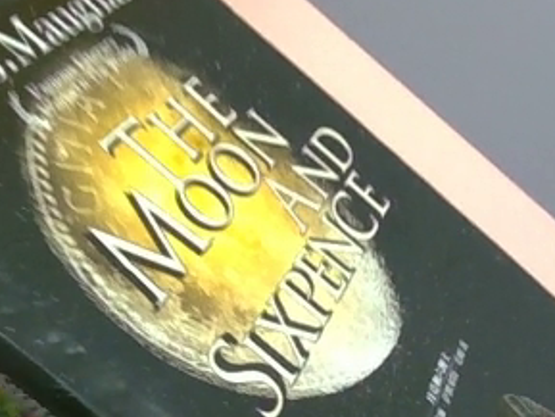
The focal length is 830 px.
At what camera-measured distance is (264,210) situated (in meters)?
0.22

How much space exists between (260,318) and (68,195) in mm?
52

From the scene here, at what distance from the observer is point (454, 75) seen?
57.1 centimetres

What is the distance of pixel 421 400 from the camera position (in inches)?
8.32

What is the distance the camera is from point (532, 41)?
56.4 centimetres

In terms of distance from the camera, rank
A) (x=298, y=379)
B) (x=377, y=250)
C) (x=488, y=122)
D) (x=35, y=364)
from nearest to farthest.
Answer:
(x=35, y=364) → (x=298, y=379) → (x=377, y=250) → (x=488, y=122)

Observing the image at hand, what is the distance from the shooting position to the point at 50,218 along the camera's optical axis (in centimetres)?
17.9

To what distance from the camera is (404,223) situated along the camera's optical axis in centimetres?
25.5

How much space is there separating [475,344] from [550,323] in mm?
43

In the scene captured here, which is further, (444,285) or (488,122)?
(488,122)

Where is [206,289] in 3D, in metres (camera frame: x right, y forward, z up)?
(-0.016, 0.192, -0.019)

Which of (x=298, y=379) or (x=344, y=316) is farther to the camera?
(x=344, y=316)

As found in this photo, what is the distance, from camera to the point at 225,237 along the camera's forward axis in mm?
206

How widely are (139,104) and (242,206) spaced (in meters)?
0.04

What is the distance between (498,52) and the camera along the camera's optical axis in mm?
566

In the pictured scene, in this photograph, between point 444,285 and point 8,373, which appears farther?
point 444,285

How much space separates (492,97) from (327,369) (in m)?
0.43

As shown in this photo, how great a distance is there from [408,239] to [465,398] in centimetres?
5.3

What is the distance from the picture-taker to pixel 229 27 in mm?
262

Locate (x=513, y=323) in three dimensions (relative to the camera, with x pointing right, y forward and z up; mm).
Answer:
(73, 255, -36)

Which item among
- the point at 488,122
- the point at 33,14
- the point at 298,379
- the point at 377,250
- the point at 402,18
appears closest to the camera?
the point at 298,379

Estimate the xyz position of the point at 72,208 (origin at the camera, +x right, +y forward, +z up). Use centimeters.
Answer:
(-4.5, 18.4, 0.0)

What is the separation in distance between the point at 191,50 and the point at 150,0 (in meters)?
0.02
